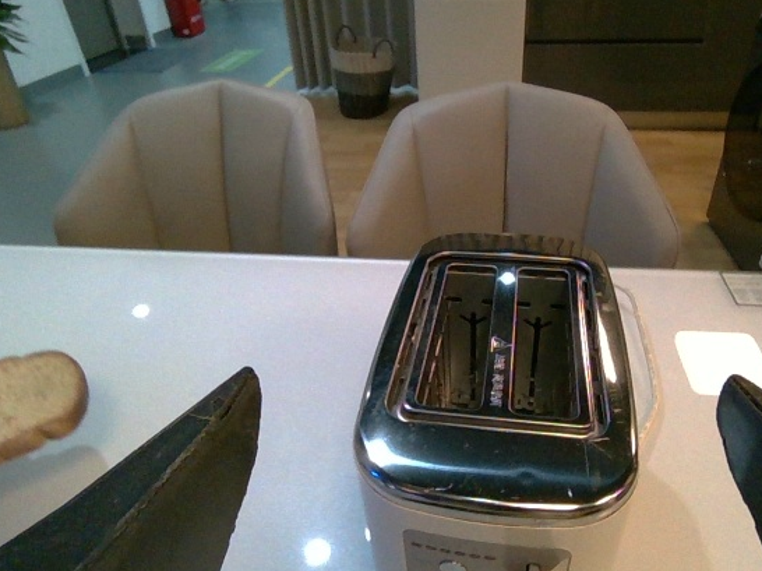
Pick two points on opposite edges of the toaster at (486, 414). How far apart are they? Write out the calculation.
Actual span ≈ 14.9 cm
Edge pixels: (359, 414), (634, 414)
Apparent span = 634 - 359 = 275 px
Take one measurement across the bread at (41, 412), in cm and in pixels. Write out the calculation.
Actual span ≈ 7.4 cm
Edge pixels: (41, 352), (41, 446)
Apparent span = 446 - 352 = 94 px
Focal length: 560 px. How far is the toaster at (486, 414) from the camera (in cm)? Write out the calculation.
Distance from the camera = focal length × actual span / apparent span = 560 × 14.9 / 275 = 30.3 cm
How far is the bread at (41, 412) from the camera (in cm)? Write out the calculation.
Distance from the camera = focal length × actual span / apparent span = 560 × 7.4 / 94 = 44.1 cm
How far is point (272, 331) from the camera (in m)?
0.658
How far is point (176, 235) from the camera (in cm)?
99.6
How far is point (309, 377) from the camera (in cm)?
59.2
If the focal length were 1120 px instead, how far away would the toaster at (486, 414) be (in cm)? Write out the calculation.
Distance from the camera = focal length × actual span / apparent span = 1120 × 14.9 / 275 = 60.7 cm
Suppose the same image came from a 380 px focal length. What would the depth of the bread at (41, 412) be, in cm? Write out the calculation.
Distance from the camera = focal length × actual span / apparent span = 380 × 7.4 / 94 = 29.9 cm
